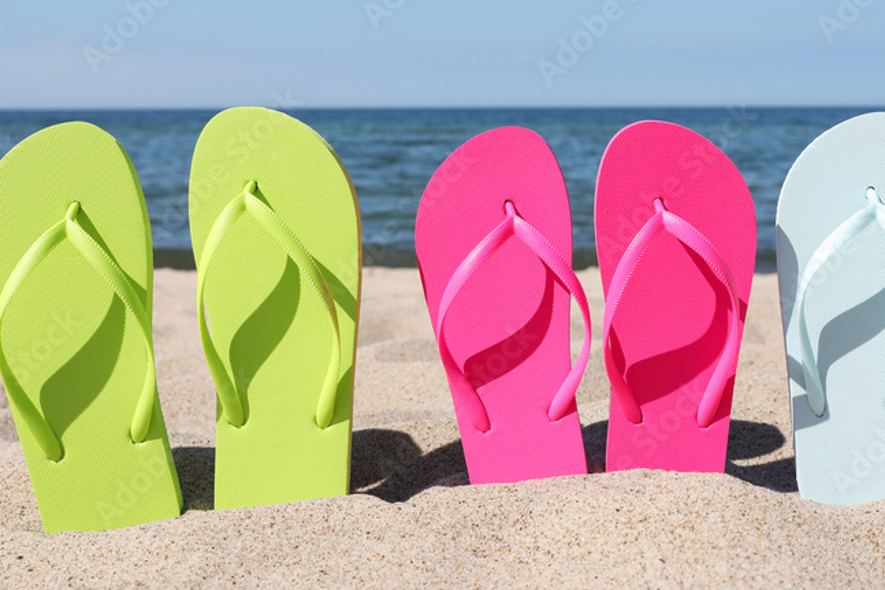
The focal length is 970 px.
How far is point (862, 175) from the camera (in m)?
0.587
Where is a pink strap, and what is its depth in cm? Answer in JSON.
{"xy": [469, 270], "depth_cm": 54.8}
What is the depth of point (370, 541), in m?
0.476
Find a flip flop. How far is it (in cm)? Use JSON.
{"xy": [74, 327], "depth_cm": 55.3}
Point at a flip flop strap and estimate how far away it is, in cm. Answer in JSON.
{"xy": [119, 289], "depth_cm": 52.7}
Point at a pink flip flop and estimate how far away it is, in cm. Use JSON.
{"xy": [505, 305], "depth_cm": 59.5}
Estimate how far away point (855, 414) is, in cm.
57.8
